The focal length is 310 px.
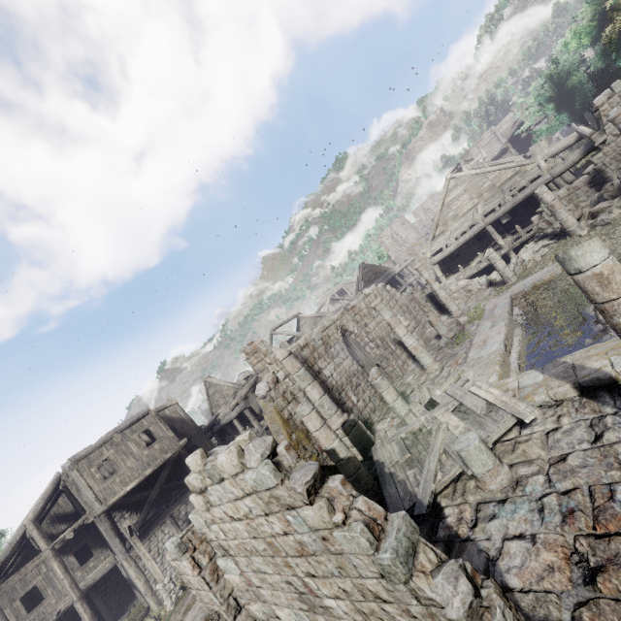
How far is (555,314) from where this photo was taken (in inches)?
431

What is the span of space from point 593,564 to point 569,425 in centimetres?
287

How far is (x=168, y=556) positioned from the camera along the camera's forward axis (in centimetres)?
790

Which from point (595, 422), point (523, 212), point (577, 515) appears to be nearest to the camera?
point (577, 515)

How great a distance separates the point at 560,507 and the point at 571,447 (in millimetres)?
1328

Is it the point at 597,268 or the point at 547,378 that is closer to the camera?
the point at 597,268

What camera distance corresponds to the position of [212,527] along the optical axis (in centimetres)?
668

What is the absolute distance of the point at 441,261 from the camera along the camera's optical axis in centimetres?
2519

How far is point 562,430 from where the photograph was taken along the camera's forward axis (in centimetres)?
629

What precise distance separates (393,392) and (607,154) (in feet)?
52.9

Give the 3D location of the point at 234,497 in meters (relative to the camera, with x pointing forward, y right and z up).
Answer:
(5.58, -1.37, -3.36)

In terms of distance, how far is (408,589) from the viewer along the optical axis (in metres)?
3.91

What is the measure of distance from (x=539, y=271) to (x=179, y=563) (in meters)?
18.0

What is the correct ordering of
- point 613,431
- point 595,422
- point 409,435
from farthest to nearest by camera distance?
point 409,435 → point 595,422 → point 613,431

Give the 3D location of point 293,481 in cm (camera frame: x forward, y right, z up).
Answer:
(456, -25, -252)

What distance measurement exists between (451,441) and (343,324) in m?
8.87

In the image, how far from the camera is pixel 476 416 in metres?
7.72

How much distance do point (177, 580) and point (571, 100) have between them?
145ft

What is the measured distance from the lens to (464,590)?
12.1ft

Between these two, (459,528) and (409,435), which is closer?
(459,528)

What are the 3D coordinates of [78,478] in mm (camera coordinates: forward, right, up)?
(15797, -11823, -8565)

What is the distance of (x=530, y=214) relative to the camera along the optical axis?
2111 centimetres

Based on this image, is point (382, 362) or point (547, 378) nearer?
point (547, 378)
